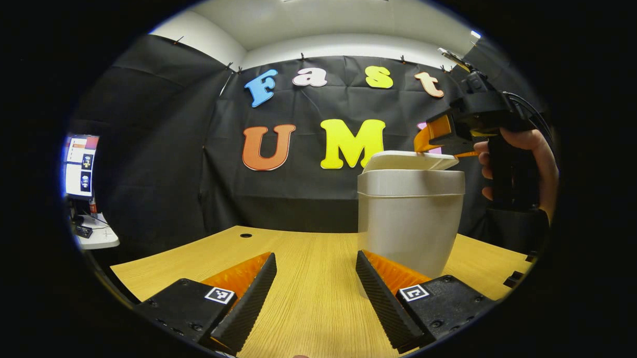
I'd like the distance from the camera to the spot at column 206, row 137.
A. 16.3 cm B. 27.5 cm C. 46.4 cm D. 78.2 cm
D
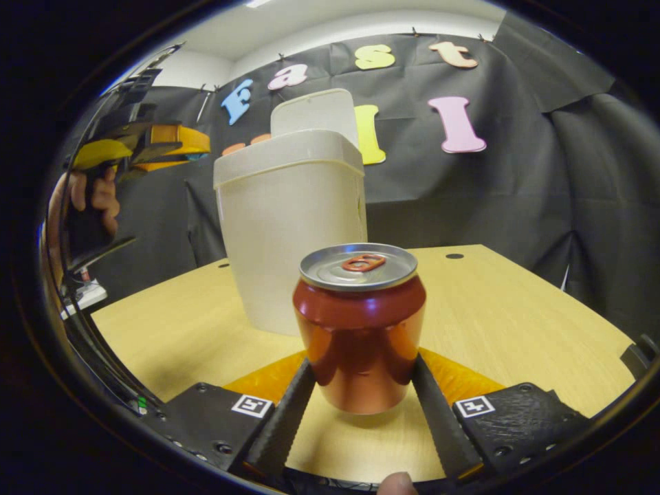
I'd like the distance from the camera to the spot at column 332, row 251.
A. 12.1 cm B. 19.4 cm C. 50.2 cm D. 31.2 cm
A
